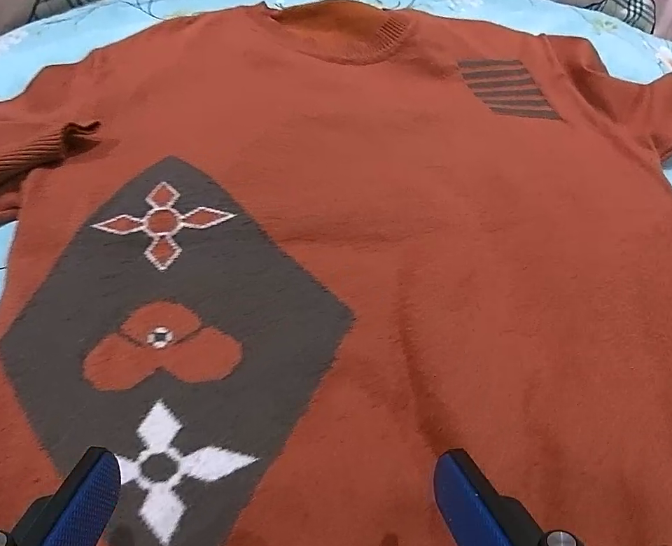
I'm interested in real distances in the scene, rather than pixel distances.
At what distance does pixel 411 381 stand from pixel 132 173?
0.195 m

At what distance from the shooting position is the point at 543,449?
156 millimetres

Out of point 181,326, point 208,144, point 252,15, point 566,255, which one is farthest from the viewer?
point 252,15

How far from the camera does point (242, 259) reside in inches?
8.22

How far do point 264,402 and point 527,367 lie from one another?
0.390ft

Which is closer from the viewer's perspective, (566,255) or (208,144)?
(566,255)

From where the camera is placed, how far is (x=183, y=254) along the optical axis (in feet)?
0.677

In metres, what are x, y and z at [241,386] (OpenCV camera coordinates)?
(-0.038, 0.046, 0.168)

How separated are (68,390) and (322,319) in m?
0.118

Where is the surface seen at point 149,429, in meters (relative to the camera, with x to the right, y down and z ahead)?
(-0.073, 0.061, 0.150)

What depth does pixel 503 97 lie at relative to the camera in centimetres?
33.7

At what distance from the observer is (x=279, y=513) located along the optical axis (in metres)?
0.137

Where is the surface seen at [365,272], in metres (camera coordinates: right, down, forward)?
(0.014, 0.000, 0.211)

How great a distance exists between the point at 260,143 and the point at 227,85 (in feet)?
0.278

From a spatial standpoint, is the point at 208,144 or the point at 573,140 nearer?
the point at 208,144

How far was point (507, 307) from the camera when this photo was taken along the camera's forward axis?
0.203m

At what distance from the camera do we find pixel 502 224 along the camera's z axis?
0.786 feet

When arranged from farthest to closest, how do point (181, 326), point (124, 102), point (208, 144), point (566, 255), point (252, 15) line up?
point (252, 15) → point (124, 102) → point (208, 144) → point (566, 255) → point (181, 326)

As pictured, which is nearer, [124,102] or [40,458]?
[40,458]

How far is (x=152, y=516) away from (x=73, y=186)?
0.194m

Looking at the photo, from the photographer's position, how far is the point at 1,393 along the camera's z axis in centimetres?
14.5

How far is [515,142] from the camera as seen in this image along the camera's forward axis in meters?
0.294

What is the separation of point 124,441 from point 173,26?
37.3cm
